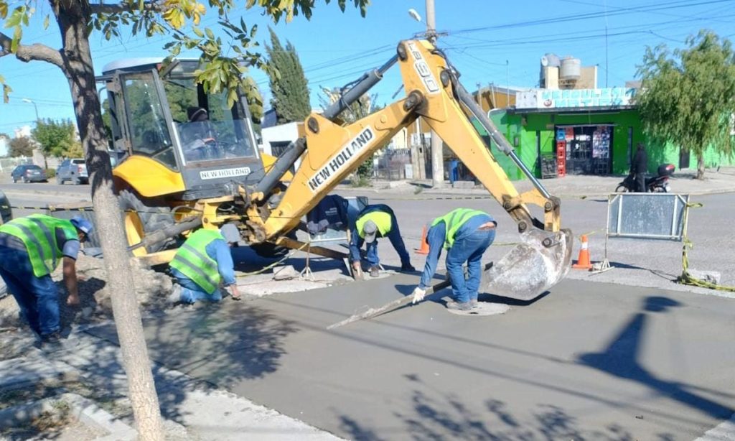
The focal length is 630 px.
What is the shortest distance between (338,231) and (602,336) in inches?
190

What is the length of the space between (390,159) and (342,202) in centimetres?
2311

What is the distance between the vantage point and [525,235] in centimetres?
691

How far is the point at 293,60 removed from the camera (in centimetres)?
4666

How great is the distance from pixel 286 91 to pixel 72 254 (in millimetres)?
40368

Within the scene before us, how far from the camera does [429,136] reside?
33062 millimetres

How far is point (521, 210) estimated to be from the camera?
697cm

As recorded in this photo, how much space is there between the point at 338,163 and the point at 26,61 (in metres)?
4.76

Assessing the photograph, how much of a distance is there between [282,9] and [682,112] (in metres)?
21.9

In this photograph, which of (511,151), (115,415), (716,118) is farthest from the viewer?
(716,118)

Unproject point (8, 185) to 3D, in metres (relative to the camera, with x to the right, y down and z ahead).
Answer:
(-24.48, -2.38, 42.81)

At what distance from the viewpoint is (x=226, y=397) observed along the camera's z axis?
493 centimetres

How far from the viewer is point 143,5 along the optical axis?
3322mm

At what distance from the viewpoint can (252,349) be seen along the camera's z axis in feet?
20.2

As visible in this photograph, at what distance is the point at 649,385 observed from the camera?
4797 millimetres

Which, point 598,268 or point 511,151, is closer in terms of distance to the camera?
point 511,151

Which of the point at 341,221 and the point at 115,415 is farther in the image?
the point at 341,221

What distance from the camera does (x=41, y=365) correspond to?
5645mm

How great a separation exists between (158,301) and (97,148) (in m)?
4.91

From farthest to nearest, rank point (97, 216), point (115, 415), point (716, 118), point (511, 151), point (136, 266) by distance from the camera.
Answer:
point (716, 118) → point (136, 266) → point (511, 151) → point (115, 415) → point (97, 216)

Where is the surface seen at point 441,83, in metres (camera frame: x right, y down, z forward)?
(0.84, -1.56, 7.14)

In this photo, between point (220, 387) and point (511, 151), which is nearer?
point (220, 387)

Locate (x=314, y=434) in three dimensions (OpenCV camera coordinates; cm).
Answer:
(-36, 144, 422)
